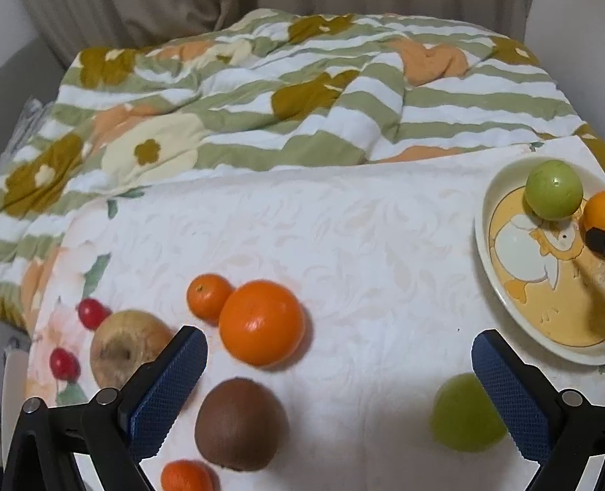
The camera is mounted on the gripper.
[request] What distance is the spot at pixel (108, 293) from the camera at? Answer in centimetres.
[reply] 26.6 cm.
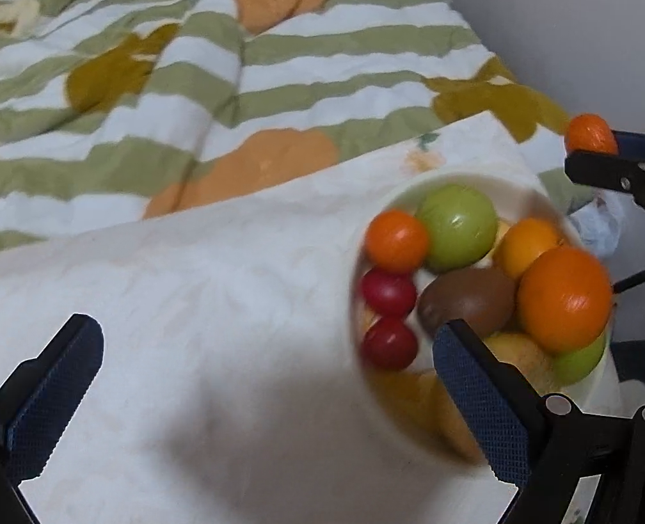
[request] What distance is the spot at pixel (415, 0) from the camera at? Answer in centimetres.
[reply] 66.2 cm.
